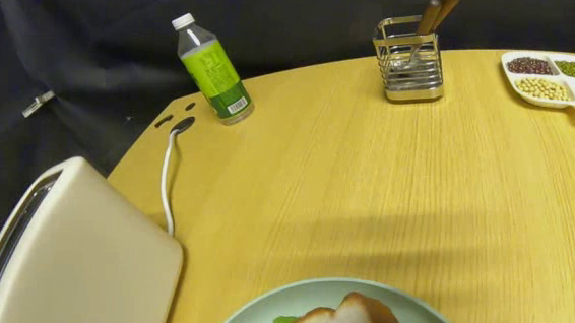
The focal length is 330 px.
**Find the distance between the green-labelled bottle at (214,69) and the camera. Give it in centimeters.**
47.3 cm

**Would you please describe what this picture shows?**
The picture shows a light wooden table with a cream toaster, a bottle with a green label, a spoon, a metal utensil holder, a divided white dish of beans or grains, and a pale green plate with food on it.

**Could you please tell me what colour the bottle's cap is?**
The bottle's cap is white.

**Estimate the camera's range to the cream toaster at (79,288). Give it in centimeters.**
18.5 cm

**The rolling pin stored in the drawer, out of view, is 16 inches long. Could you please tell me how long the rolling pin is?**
16 inches.

**dist the spot at (568,29) to the green-labelled bottle at (214,69)? Give it in centimeters.**
60.6 cm

